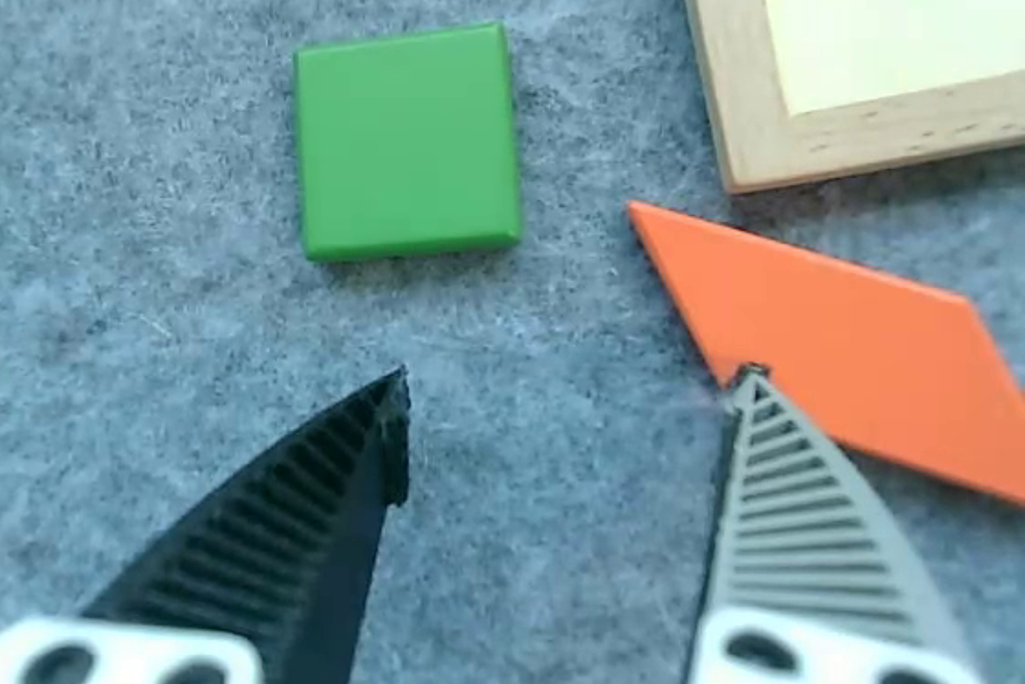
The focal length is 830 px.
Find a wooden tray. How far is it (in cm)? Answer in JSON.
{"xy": [712, 33], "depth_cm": 12.5}
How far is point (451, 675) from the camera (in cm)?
13.0
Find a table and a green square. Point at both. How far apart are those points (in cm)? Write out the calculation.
Table: at (74, 54), depth ≈ 14.8 cm
Green square: at (406, 140), depth ≈ 12.9 cm
Gap in the image plane ≈ 6.3 cm
Depth gap = 14.8 - 12.9 = 1.9 cm
Straight-line distance = sqrt(gap in the image plane^2 + depth gap^2) = sqrt(6.3^2 + 1.9^2) = 6.6 cm
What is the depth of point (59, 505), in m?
0.141
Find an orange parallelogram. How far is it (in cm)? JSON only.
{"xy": [833, 347], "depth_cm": 11.8}
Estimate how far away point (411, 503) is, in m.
0.133
